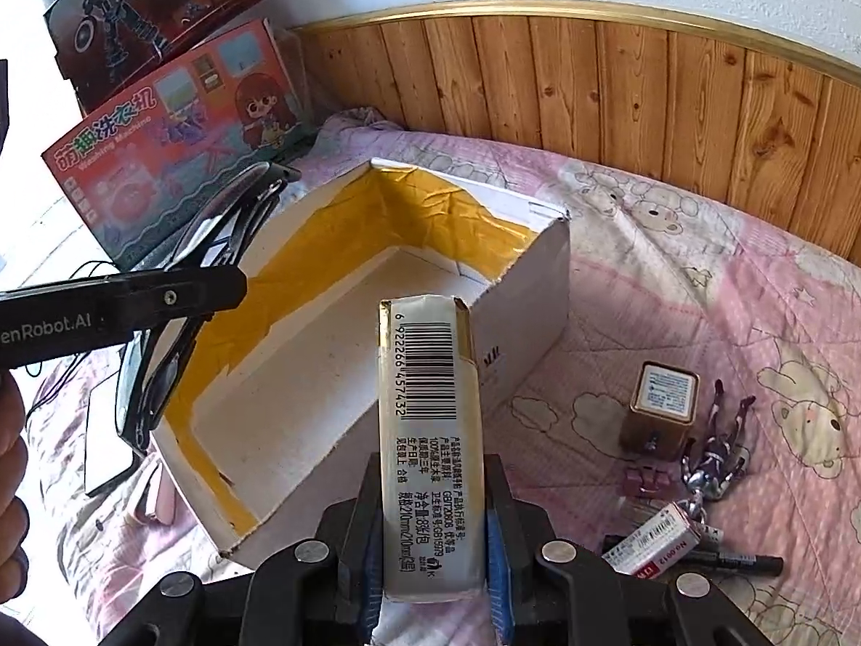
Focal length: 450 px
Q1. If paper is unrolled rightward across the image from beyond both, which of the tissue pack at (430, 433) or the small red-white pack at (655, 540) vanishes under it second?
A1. the small red-white pack

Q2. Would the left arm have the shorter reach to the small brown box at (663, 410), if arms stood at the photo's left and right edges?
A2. no

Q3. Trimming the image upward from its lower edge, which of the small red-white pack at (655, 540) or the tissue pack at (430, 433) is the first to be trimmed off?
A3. the small red-white pack

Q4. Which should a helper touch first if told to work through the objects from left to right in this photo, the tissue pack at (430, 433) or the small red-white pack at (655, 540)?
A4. the tissue pack

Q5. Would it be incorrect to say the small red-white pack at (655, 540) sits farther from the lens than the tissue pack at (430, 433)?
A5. no

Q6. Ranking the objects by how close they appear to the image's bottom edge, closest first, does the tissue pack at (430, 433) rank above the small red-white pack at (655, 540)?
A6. no

